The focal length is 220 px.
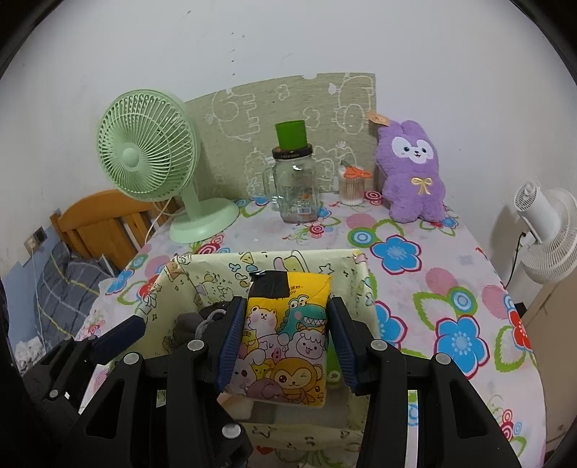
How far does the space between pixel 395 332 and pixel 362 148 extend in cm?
39.7

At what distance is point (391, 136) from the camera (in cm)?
36.5

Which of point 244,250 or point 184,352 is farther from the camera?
point 244,250

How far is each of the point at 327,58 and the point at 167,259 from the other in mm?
529

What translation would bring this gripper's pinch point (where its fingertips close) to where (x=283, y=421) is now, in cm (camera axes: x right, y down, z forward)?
(-0.4, 11.9, 2.3)

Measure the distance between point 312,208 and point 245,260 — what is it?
0.752 ft

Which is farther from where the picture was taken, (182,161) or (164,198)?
(164,198)

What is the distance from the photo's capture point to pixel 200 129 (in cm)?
46.2

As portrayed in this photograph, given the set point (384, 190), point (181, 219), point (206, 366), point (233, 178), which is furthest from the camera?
point (233, 178)

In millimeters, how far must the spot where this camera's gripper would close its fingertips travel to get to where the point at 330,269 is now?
78

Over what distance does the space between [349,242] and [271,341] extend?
0.282 m

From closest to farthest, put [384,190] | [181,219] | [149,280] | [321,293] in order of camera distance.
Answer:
1. [321,293]
2. [149,280]
3. [384,190]
4. [181,219]

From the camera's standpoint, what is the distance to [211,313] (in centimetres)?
21.0

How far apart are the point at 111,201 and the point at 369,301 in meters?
0.813

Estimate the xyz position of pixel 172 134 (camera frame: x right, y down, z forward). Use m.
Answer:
(-0.172, -0.171, 0.273)

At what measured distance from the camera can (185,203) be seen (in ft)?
1.460

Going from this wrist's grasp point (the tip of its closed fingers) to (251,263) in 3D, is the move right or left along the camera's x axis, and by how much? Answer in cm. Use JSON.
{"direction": "left", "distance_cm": 3.4}

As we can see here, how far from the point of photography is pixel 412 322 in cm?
21.7

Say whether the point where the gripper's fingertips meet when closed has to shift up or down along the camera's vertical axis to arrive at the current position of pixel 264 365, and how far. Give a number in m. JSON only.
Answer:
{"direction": "down", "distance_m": 0.020}

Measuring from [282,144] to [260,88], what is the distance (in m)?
0.183

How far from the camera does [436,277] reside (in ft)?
0.850

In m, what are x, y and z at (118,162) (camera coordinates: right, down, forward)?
(-0.289, -0.146, 0.281)

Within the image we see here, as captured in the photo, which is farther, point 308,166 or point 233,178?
point 233,178

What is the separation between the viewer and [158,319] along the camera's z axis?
0.581 ft

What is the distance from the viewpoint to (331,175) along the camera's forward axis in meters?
0.497

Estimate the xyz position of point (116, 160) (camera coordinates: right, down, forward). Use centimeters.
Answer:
(-29.7, -15.1, 28.1)

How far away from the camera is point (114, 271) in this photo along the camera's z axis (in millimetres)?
762
